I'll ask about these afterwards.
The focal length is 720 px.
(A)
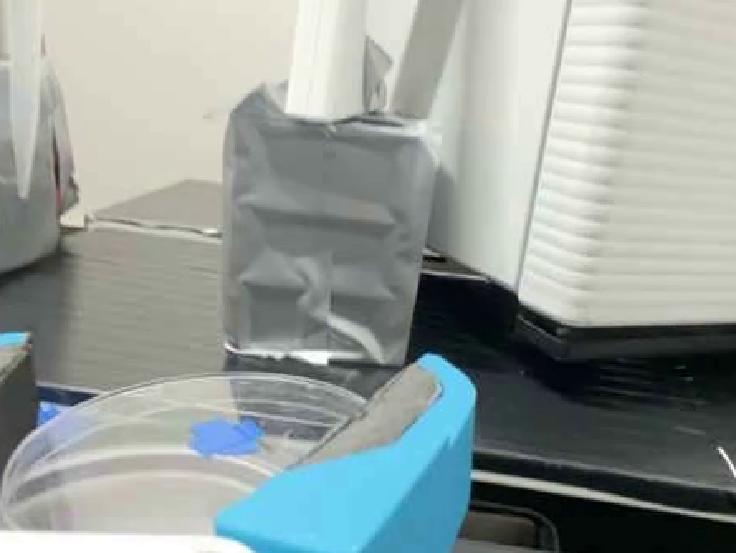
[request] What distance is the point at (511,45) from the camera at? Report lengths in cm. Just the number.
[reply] 34.0
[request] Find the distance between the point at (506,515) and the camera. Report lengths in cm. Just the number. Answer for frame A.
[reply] 27.7
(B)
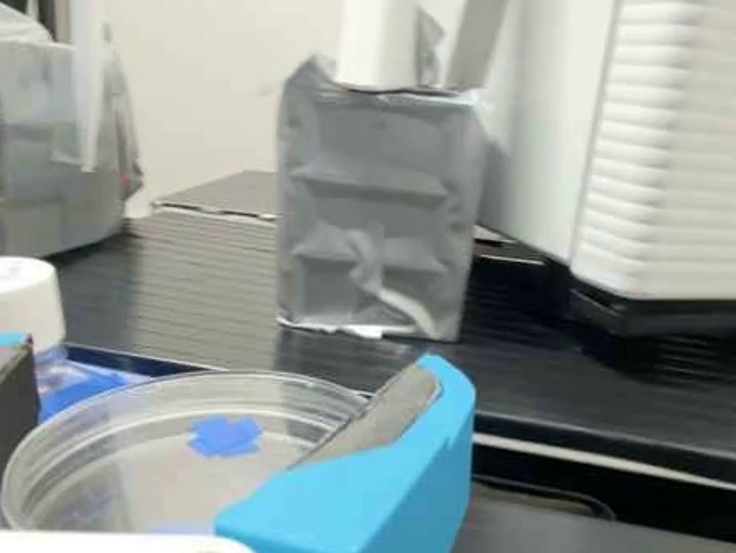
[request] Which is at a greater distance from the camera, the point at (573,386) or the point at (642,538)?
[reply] point at (573,386)
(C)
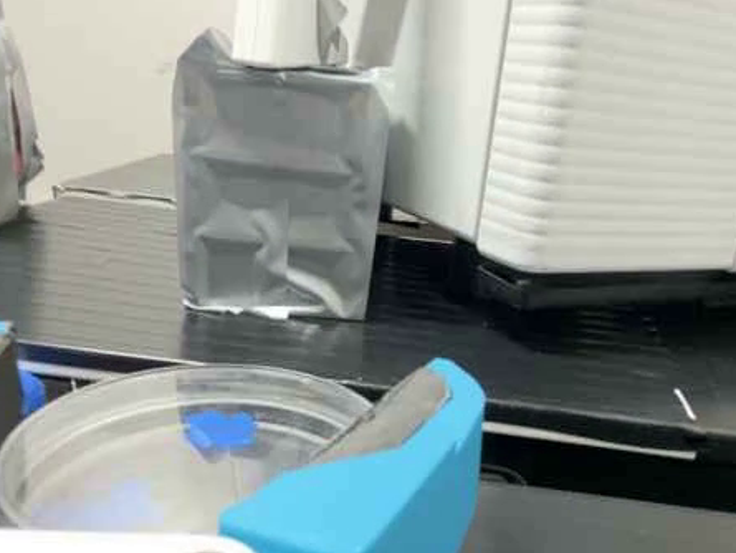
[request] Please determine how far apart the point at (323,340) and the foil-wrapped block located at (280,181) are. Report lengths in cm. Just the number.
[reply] 7.5
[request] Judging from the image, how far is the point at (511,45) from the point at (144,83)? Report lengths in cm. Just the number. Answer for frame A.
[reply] 88.4
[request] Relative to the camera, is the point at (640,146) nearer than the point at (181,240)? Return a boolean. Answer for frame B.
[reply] true
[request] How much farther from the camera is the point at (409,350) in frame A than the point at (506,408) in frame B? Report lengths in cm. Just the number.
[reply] 9.0
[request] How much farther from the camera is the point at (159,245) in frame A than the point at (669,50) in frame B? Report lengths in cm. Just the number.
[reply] 28.0
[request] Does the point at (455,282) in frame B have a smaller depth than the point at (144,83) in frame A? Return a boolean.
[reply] true
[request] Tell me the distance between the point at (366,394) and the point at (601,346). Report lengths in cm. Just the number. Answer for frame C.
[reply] 12.5
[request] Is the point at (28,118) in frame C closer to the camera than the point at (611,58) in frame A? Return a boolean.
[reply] false
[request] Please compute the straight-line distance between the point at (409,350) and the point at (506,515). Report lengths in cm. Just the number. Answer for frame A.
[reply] 11.5
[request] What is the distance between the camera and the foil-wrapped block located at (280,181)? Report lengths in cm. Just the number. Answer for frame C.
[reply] 33.4
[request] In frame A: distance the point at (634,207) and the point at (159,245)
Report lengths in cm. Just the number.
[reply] 36.7
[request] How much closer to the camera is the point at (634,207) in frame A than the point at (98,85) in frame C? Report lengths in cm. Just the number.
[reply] 80.6
